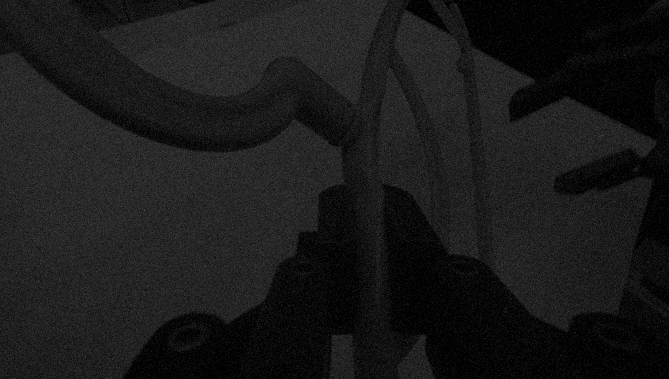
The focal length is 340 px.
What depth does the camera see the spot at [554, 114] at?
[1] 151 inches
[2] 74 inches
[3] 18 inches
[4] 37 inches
3
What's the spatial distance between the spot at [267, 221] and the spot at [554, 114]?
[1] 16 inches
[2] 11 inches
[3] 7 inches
1
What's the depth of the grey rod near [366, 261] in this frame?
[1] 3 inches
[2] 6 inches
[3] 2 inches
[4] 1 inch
1
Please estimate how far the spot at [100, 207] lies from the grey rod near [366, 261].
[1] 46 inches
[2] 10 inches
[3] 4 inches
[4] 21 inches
2
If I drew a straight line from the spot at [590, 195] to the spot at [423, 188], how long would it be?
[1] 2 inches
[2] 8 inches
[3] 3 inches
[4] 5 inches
2
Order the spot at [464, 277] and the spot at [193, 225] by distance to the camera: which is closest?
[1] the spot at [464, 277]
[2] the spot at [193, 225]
1
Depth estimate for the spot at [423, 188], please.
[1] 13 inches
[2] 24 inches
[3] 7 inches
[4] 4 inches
1
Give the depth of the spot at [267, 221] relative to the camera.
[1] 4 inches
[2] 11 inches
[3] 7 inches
2
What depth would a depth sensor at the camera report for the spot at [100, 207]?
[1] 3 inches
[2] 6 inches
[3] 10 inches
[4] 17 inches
3
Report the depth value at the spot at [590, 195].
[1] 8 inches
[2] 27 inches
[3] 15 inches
3
